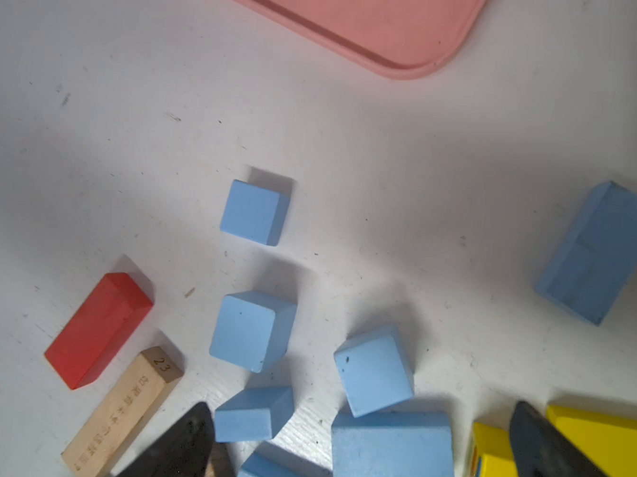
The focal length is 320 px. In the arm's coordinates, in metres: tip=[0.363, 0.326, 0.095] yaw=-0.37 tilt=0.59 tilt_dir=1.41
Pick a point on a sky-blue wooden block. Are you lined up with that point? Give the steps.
Sky-blue wooden block: at (616, 226)
Spot straight below the gripper: (379, 367)
Offset right in the image ≈ 0.111 m
Offset up in the image ≈ 0.062 m
Image right, in the arm's axes = (cos(yaw), sin(yaw)) = (cos(-0.37), sin(-0.37)) = (0.932, -0.362)
Image up, in the arm's axes = (-sin(yaw), cos(yaw)) = (0.362, 0.932)
Move = offset right × image right + offset up × image up = 0.111 × (0.932, -0.362) + 0.062 × (0.362, 0.932) = (0.126, 0.018) m
Target = tip + move = (0.363, 0.326) + (0.126, 0.018) = (0.489, 0.344) m
Distance to move = √(0.126² + 0.018²) = 0.127 m
Lined up (within 0.02 m)? 0.127 ≥ 0.02, so no
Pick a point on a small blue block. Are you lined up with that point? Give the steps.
Small blue block: at (255, 323)
Spot straight below the gripper: (379, 367)
Offset right in the image ≈ -0.062 m
Offset up in the image ≈ 0.016 m
Image right, in the arm's axes = (cos(yaw), sin(yaw)) = (cos(-0.37), sin(-0.37)) = (0.932, -0.362)
Image up, in the arm's axes = (-sin(yaw), cos(yaw)) = (0.362, 0.932)
Move = offset right × image right + offset up × image up = -0.062 × (0.932, -0.362) + 0.016 × (0.362, 0.932) = (-0.052, 0.037) m
Target = tip + move = (0.363, 0.326) + (-0.052, 0.037) = (0.311, 0.363) m
Distance to move = √((-0.052)² + 0.037²) = 0.064 m
Lined up (within 0.02 m)? 0.064 ≥ 0.02, so no
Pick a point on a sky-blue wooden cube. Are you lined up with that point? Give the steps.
Sky-blue wooden cube: at (255, 206)
Spot straight below the gripper: (379, 367)
Offset right in the image ≈ -0.071 m
Offset up in the image ≈ 0.073 m
Image right, in the arm's axes = (cos(yaw), sin(yaw)) = (cos(-0.37), sin(-0.37)) = (0.932, -0.362)
Image up, in the arm's axes = (-sin(yaw), cos(yaw)) = (0.362, 0.932)
Move = offset right × image right + offset up × image up = -0.071 × (0.932, -0.362) + 0.073 × (0.362, 0.932) = (-0.040, 0.094) m
Target = tip + move = (0.363, 0.326) + (-0.040, 0.094) = (0.323, 0.420) m
Distance to move = √((-0.040)² + 0.094²) = 0.102 m
Lined up (within 0.02 m)? 0.102 ≥ 0.02, so no
